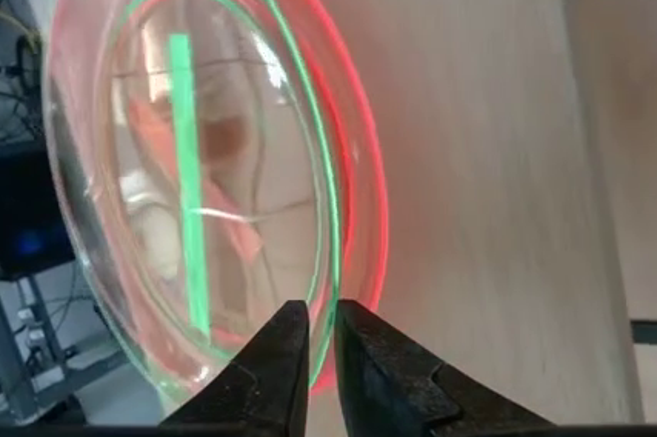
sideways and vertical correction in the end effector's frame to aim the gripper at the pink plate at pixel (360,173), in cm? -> right by 0.8 and up by 2.9
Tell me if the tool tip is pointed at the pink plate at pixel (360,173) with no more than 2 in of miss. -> yes
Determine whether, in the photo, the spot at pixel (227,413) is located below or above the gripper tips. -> below
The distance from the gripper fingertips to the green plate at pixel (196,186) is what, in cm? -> 6.8
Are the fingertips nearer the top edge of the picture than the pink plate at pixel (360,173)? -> no
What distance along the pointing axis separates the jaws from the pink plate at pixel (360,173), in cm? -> 2.0
